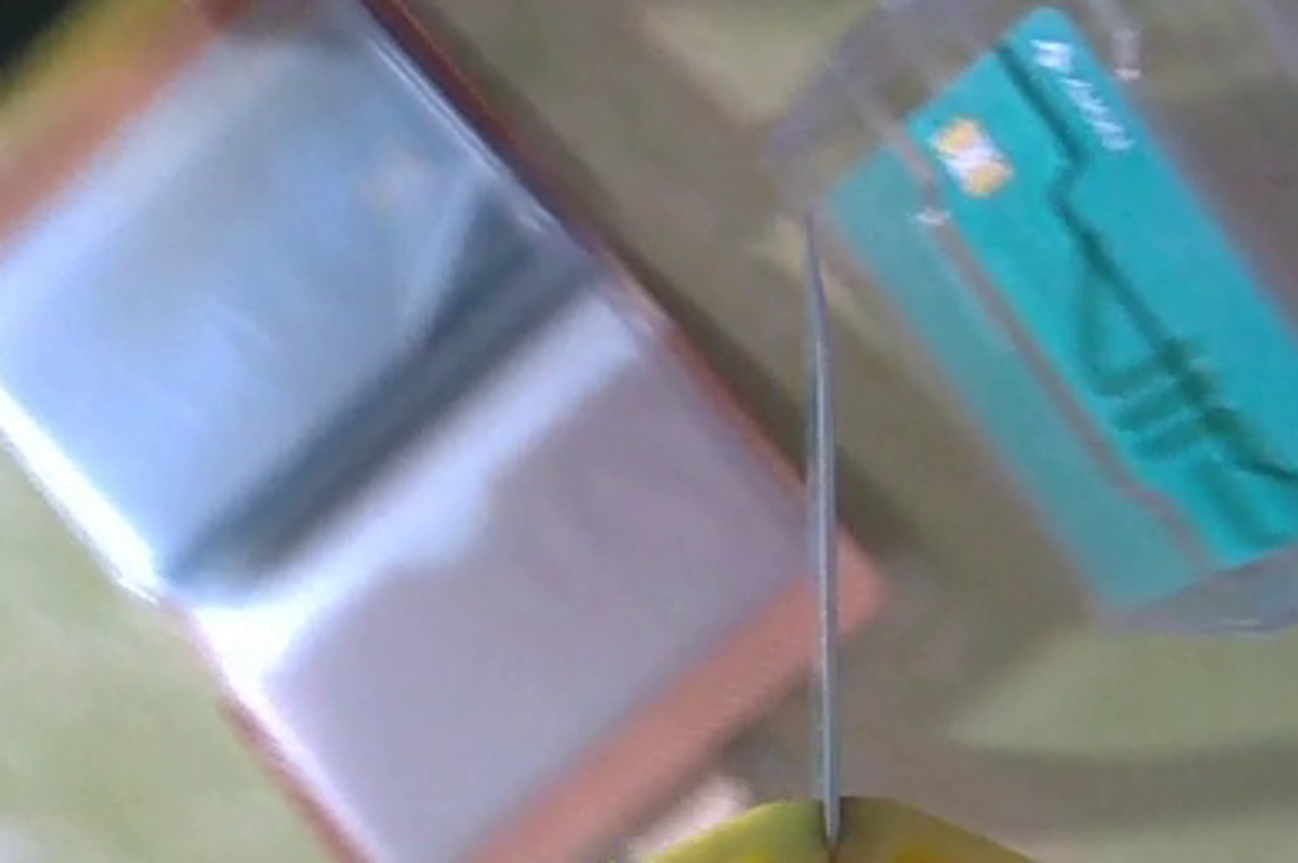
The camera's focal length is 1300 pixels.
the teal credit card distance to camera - 0.194 metres
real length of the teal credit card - 0.085 metres
